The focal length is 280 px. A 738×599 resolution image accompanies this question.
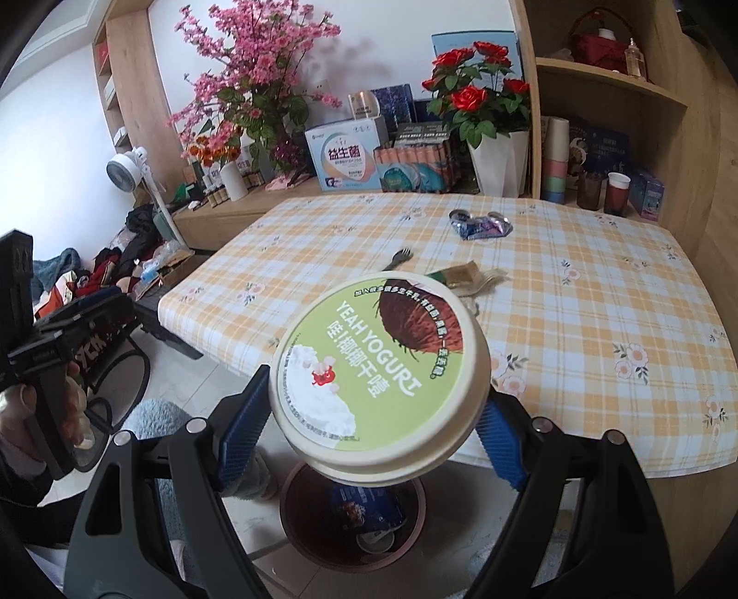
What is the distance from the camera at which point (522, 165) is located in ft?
1.930

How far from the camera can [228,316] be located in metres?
0.472

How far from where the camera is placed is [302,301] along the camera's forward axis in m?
0.460

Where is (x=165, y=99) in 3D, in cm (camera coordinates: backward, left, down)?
(-131.0, 152.4, -146.1)

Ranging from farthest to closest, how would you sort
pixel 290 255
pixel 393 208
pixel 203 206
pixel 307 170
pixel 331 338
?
pixel 203 206 → pixel 307 170 → pixel 393 208 → pixel 290 255 → pixel 331 338

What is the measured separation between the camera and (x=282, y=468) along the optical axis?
69.6 cm

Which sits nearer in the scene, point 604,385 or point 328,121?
point 604,385

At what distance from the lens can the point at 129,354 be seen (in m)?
1.208

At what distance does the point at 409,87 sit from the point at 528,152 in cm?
44.9

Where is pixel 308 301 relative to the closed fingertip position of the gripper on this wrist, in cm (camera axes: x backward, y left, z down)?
(-32.5, 10.0, -2.7)

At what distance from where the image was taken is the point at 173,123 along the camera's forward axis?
30.70 inches

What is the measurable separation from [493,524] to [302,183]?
1.376 meters

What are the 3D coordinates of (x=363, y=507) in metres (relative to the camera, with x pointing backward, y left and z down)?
(-0.490, 0.014, 0.459)

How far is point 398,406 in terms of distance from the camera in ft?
0.267

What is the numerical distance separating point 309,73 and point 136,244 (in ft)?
4.842

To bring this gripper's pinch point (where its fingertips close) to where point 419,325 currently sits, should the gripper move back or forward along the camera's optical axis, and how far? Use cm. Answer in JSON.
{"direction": "back", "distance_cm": 3.1}

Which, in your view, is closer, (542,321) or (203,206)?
(542,321)

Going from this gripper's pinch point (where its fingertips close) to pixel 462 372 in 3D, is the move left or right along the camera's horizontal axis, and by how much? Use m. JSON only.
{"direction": "right", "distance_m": 0.027}

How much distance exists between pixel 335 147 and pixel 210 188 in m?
0.859

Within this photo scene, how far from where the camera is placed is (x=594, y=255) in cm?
39.4

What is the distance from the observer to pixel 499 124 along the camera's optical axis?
0.516 meters

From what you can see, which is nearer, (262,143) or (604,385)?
(604,385)

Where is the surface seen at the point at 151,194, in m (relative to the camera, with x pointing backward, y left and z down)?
(-1.370, 1.432, -0.665)

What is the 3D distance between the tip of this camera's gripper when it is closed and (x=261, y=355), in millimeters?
306

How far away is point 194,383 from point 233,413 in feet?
3.988

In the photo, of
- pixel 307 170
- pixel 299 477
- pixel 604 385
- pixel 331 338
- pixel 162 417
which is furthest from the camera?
pixel 307 170

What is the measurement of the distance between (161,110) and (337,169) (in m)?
1.763
